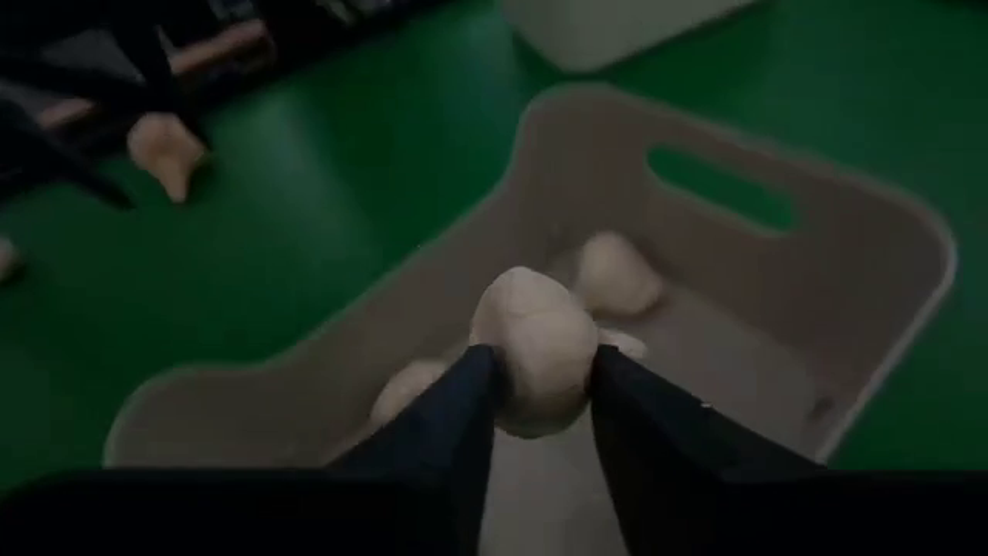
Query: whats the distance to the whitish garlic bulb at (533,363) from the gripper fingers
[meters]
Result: 0.015 meters
